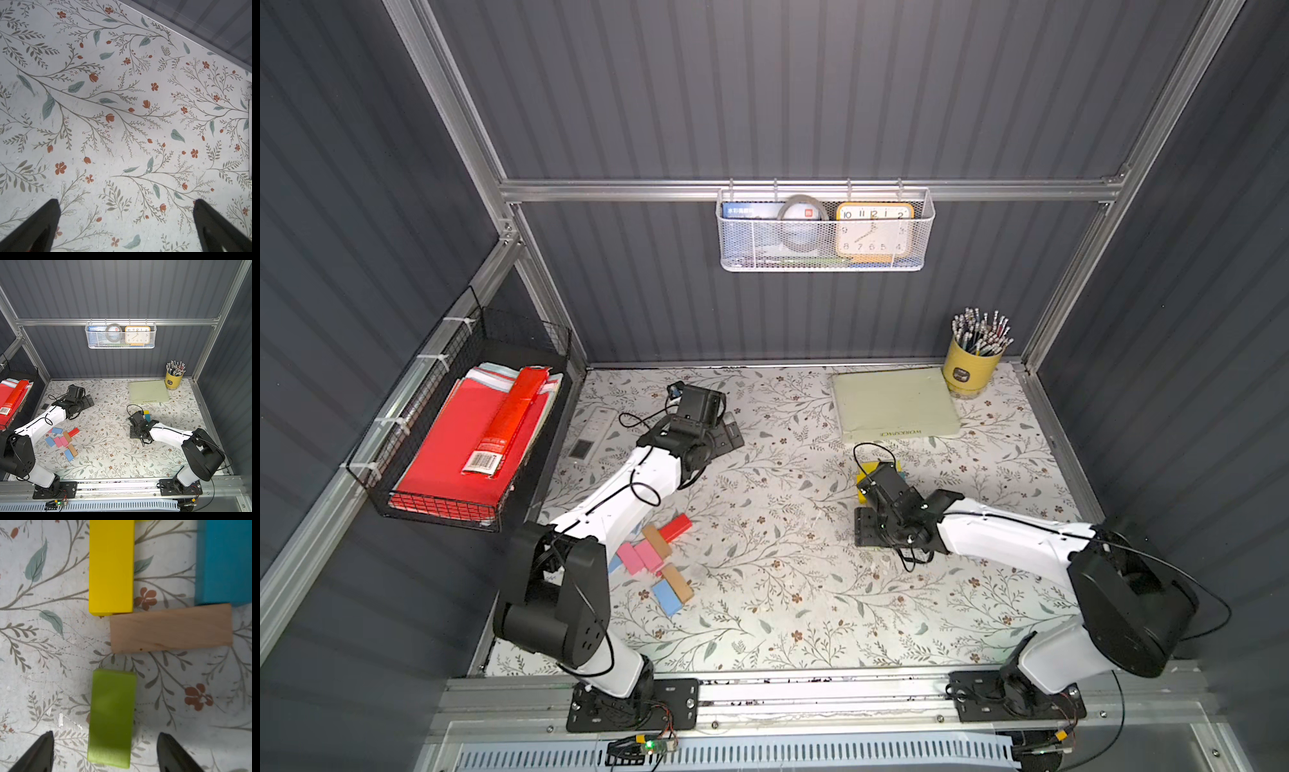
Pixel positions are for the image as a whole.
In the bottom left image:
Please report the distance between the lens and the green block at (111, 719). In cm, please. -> 11.0 cm
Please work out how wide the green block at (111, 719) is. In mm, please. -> 30 mm
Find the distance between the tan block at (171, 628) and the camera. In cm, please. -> 10.3 cm
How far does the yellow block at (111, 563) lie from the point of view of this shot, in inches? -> 4.2 in
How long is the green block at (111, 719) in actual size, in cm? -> 6.1 cm
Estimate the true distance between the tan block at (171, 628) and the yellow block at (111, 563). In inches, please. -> 2.2 in
